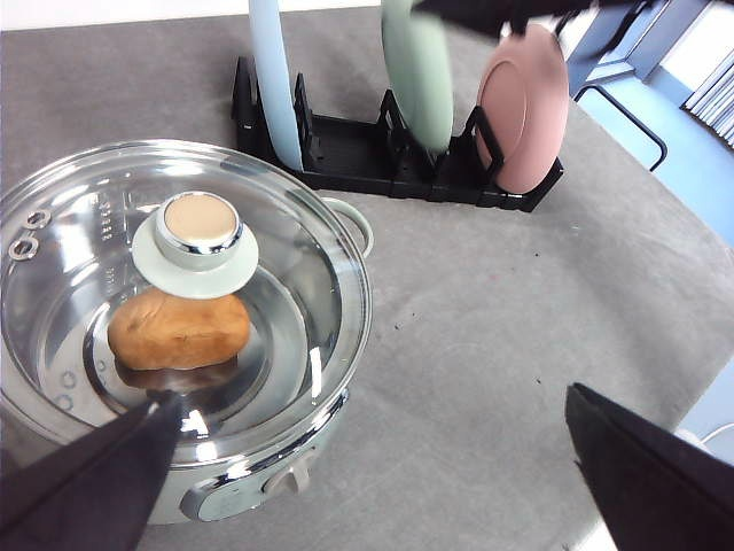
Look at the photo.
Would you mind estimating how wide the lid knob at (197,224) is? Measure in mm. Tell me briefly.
The lid knob at (197,224) is roughly 60 millimeters across.

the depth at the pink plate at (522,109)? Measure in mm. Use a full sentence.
The estimated depth of the pink plate at (522,109) from the camera is 596 millimeters.

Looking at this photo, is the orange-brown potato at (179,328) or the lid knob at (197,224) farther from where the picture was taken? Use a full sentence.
As for the orange-brown potato at (179,328) and the lid knob at (197,224), the farther away is the orange-brown potato.

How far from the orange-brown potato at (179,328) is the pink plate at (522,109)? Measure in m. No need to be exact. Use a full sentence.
The estimated distance from the orange-brown potato at (179,328) to the pink plate at (522,109) is 0.44 meters.

